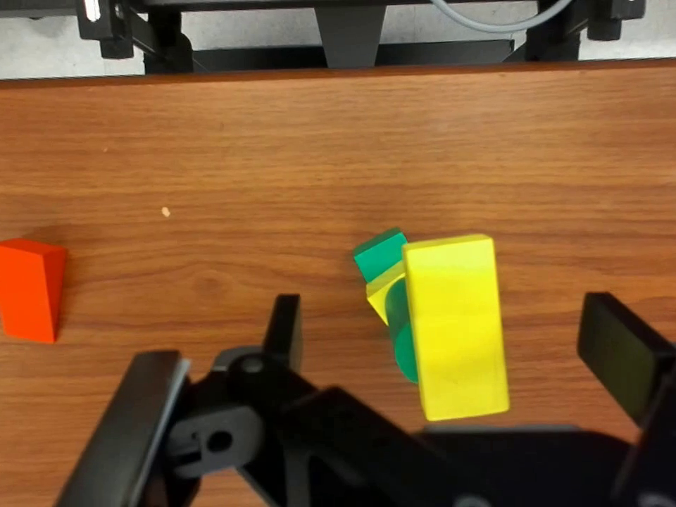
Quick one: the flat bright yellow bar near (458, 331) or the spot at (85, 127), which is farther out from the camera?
spot at (85, 127)

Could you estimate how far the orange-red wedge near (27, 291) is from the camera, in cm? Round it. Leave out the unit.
29

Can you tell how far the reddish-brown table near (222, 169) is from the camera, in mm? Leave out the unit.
294

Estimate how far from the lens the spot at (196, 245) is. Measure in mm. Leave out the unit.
302

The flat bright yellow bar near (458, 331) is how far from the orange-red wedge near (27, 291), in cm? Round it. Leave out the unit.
25

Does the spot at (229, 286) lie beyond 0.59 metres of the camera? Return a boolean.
False

